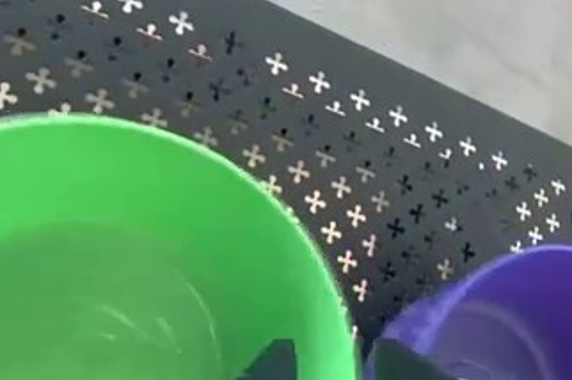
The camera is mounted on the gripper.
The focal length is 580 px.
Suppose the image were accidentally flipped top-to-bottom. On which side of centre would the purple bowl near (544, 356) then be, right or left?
right
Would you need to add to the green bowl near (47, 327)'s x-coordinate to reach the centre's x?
yes
